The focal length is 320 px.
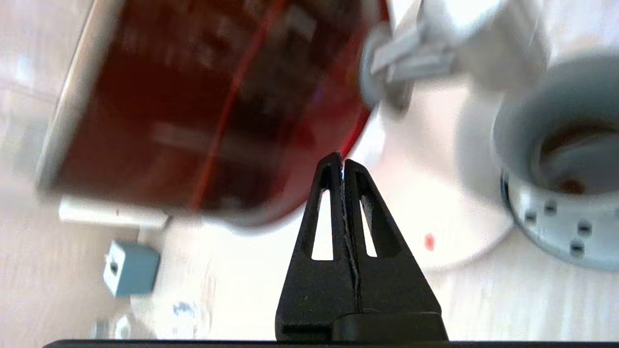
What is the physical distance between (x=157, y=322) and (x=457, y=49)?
873mm

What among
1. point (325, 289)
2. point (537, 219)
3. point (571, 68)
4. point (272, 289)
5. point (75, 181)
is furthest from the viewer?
point (272, 289)

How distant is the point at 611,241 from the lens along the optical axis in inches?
8.24

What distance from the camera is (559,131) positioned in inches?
8.40

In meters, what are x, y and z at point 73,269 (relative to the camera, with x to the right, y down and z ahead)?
(-0.682, 0.264, 0.898)

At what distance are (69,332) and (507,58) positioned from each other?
1.170 m

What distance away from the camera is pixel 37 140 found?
66.3cm

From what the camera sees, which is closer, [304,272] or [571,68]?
[304,272]

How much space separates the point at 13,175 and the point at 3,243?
30.0cm

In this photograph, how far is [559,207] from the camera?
233 mm

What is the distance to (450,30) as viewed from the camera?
3.67 inches

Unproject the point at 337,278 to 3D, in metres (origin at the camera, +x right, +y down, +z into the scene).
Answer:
(0.007, 0.026, 0.080)

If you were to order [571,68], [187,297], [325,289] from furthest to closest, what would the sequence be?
[187,297] > [571,68] > [325,289]

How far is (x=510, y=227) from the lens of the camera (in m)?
0.291

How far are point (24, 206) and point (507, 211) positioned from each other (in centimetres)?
107.9

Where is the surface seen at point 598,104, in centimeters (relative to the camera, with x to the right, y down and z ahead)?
(17.3, -4.5, 18.6)

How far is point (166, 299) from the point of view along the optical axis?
75.5 centimetres

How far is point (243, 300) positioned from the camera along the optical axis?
546 mm

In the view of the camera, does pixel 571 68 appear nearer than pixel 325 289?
No

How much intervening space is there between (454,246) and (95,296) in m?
1.053

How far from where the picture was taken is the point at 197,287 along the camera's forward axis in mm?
667

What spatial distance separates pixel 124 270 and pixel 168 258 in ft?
0.346

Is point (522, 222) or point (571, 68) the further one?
point (522, 222)
